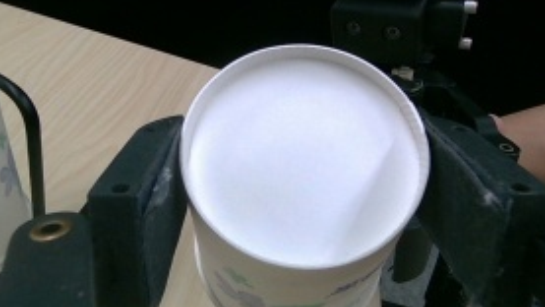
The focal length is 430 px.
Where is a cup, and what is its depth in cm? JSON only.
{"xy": [305, 180], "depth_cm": 8.5}
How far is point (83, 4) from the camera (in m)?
1.070
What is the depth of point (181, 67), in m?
0.525
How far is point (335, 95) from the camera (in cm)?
8.9
